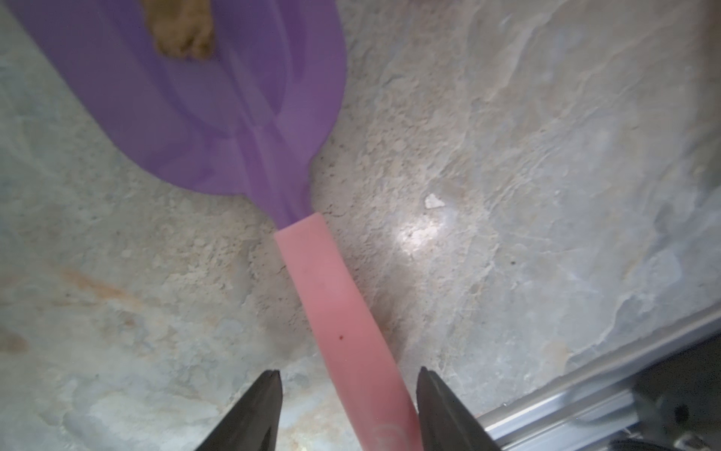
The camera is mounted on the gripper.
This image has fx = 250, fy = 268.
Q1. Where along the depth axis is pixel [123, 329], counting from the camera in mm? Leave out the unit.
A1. 97

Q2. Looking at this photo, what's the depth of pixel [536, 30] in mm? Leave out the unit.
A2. 80

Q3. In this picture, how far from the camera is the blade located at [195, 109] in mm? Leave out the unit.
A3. 78

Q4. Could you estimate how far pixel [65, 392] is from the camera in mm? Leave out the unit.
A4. 103

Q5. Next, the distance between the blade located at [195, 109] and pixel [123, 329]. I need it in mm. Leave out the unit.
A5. 83

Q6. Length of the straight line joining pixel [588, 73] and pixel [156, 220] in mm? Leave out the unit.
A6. 153

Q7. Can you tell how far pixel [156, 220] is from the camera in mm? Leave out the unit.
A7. 87

